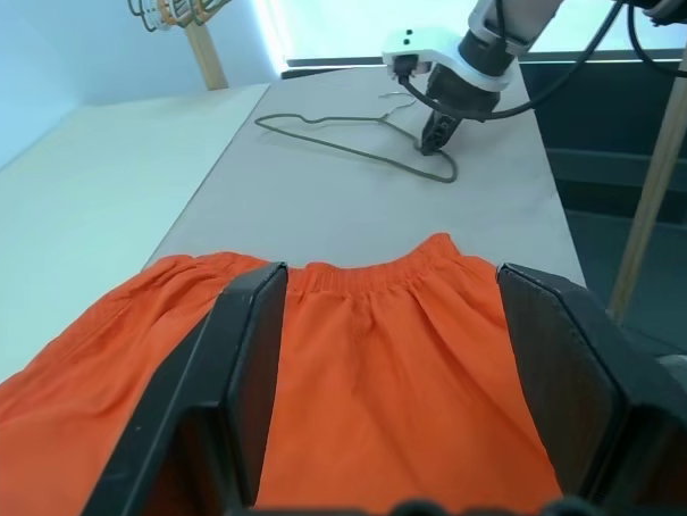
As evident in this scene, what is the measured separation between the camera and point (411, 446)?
234mm

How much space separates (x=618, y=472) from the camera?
0.211 feet

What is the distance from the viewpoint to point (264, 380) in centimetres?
7.8

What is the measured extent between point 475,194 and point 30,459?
1.248ft

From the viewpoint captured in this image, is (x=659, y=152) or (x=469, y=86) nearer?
(x=469, y=86)

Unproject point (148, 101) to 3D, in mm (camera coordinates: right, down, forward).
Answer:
(-342, -274, 783)

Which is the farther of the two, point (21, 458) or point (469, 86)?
point (469, 86)

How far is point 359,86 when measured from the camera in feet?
2.08

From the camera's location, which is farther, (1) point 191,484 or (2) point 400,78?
(2) point 400,78

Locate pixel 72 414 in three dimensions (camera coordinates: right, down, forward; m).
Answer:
(-0.179, 0.103, 0.295)

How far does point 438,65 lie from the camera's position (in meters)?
0.39

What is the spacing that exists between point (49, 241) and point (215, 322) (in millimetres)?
513

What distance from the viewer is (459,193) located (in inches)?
15.96

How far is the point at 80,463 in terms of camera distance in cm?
26.5

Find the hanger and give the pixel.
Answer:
[353,144]

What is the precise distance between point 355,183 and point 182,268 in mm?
185

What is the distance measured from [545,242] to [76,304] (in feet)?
1.30

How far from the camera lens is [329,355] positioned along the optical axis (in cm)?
27.9
